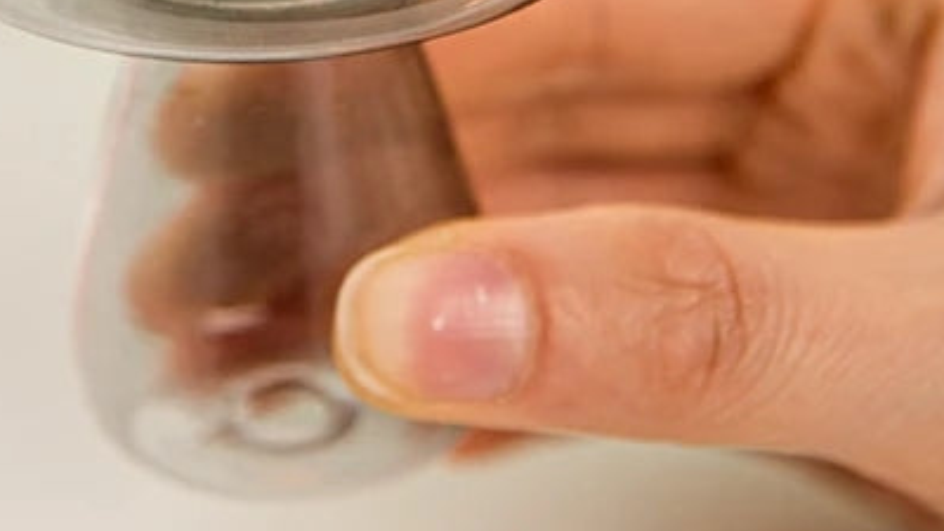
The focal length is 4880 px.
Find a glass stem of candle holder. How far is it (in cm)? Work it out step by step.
Location: (258, 263)
Edge pixels: (201, 484), (305, 60)
Size in pixels = √((305 - 201)² + (484 - 60)²) = 437 px
Physical size ≈ 4.0 cm
Distance from the camera = focal length × physical size / size in pixels = 4880 × 4.0 / 437 = 44.7 cm
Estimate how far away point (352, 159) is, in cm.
43.8
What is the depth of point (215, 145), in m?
0.436
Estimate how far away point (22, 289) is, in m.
0.525
